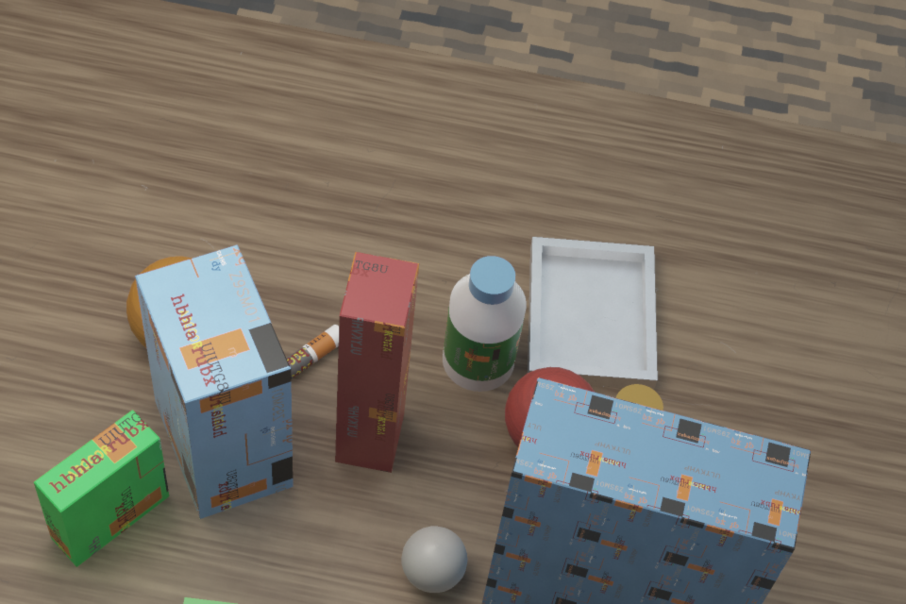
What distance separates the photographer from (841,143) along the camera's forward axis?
4.327 ft

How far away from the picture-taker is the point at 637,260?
4.058ft

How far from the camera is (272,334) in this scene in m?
1.00

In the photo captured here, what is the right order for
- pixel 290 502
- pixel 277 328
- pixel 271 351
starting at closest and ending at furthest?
pixel 271 351
pixel 290 502
pixel 277 328

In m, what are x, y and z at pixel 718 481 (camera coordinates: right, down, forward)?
(0.148, 0.100, 0.928)

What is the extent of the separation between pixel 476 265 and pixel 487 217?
0.16 metres

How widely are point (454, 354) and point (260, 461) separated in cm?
16.1

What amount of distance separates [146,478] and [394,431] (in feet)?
0.53

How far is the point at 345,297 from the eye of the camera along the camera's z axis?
982 millimetres

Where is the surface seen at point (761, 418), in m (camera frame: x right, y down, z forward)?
(0.218, 0.083, 1.178)

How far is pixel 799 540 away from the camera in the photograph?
112.9 cm

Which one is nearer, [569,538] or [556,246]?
[569,538]

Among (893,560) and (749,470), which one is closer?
(749,470)

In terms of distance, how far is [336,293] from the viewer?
1.21 m

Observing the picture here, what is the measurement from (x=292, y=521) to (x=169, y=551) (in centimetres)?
8.3

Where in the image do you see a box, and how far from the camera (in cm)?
(218, 379), 98.0 cm

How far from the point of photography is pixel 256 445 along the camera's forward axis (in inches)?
41.40

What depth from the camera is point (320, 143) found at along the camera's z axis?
128.1 centimetres
